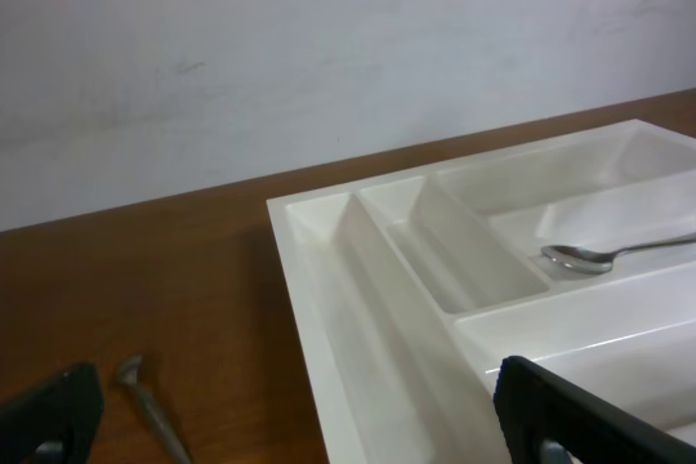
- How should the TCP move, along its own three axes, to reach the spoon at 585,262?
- Right by 24.3 centimetres, down by 10.6 centimetres, forward by 23.8 centimetres.
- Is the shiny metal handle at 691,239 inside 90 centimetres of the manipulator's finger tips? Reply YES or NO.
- YES.
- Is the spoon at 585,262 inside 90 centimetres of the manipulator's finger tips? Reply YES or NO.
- YES.
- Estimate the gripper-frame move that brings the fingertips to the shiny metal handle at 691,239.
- Right by 34.5 centimetres, down by 9.4 centimetres, forward by 25.8 centimetres.
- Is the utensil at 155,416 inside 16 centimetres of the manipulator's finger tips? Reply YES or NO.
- NO.
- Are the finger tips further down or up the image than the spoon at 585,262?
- Down.
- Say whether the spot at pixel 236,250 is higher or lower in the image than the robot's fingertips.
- Higher.
